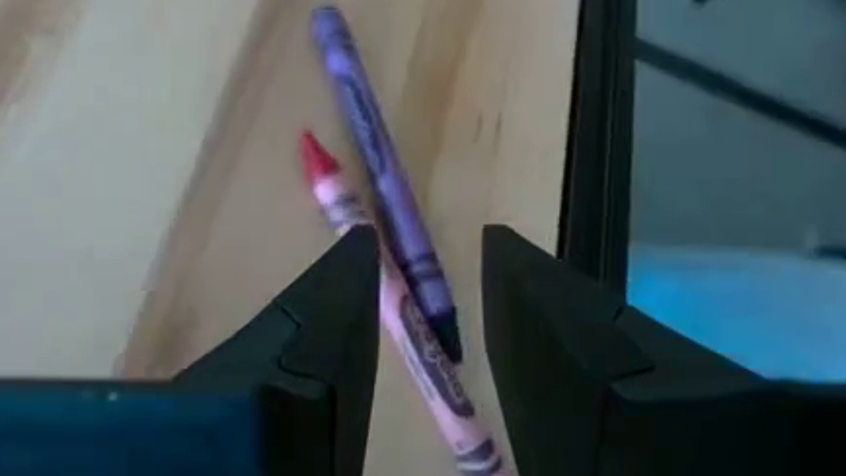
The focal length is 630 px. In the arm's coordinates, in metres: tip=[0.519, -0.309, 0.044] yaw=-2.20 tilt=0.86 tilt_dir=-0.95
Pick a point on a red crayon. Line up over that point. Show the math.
Red crayon: at (396, 317)
Where the gripper would land: (361, 305)
Offset right in the picture ~ 0.008 m
Offset up in the picture ~ -0.003 m
Picture right, in the arm's axes = (cos(yaw), sin(yaw)) = (cos(-2.20), sin(-2.20)) = (-0.589, -0.808)
Picture up, in the arm's axes = (-sin(yaw), cos(yaw)) = (0.808, -0.589)
Move = offset right * picture right + offset up * picture up = 0.008 * (-0.589, -0.808) + (-0.003) * (0.808, -0.589) = (-0.007, -0.005) m
New position = tip + move = (0.519, -0.309) + (-0.007, -0.005) = (0.512, -0.314) m
Distance to move = sqrt((-0.007)**2 + (-0.005)**2) = 0.009 m
Lined up before the move (within 0.02 m)? 0.009 < 0.02, so yes
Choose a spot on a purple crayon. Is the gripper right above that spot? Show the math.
Purple crayon: at (383, 182)
Where the gripper would land: (361, 305)
Offset right in the picture ~ 0.003 m
Offset up in the picture ~ 0.028 m
Picture right, in the arm's axes = (cos(yaw), sin(yaw)) = (cos(-2.20), sin(-2.20)) = (-0.589, -0.808)
Picture up, in the arm's axes = (-sin(yaw), cos(yaw)) = (0.808, -0.589)
Move = offset right * picture right + offset up * picture up = 0.003 * (-0.589, -0.808) + 0.028 * (0.808, -0.589) = (0.021, -0.019) m
New position = tip + move = (0.519, -0.309) + (0.021, -0.019) = (0.540, -0.328) m
Distance to move = sqrt(0.021**2 + (-0.019)**2) = 0.028 m
Lined up (within 0.02 m)? 0.028 >= 0.02, so no
